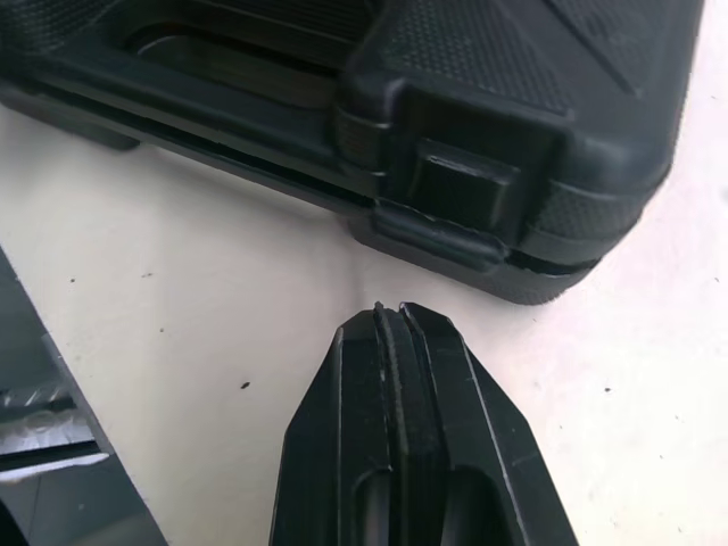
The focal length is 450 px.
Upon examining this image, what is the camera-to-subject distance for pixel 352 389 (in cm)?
6.5

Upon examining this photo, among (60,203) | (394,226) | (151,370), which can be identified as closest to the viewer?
(394,226)

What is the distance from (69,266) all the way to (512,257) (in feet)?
0.427

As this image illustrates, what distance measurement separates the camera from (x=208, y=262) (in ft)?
0.431

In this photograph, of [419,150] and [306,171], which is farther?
[306,171]

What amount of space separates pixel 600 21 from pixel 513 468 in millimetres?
77

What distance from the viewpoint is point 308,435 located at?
0.061 metres

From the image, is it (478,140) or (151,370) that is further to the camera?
(151,370)

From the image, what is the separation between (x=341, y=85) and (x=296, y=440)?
6.1cm

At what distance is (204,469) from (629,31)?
0.423 feet

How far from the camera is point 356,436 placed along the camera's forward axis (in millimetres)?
59

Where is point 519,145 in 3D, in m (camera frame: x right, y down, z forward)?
(0.026, -0.021, 0.074)

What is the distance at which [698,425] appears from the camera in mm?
101

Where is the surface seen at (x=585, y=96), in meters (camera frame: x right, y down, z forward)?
(0.036, -0.029, 0.071)

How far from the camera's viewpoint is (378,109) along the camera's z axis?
0.078m

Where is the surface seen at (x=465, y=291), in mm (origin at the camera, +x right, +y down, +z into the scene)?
(27, 5, 119)

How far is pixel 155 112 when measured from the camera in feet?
0.386

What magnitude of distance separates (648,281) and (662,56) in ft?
0.202

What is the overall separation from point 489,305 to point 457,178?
0.046m

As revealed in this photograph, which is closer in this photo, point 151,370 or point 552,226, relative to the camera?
point 552,226

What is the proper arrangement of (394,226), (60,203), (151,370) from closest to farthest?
(394,226) → (151,370) → (60,203)

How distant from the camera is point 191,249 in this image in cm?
13.4

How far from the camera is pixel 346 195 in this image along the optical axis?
4.19 inches
